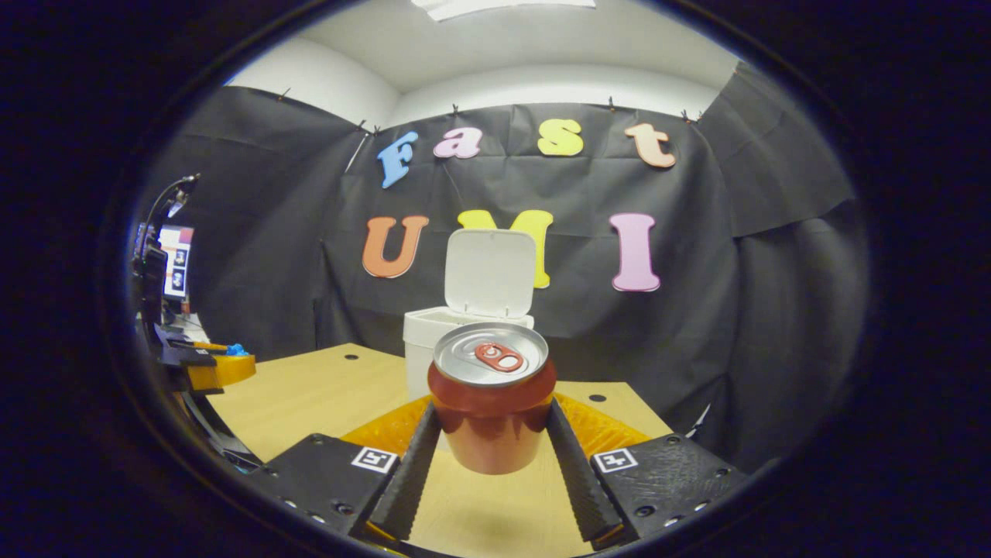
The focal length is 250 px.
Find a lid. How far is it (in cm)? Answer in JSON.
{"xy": [490, 270], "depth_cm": 50.7}
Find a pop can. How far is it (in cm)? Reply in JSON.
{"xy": [490, 373], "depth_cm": 9.8}
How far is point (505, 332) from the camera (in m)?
0.121
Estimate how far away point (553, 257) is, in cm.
79.9
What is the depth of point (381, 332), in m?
0.918
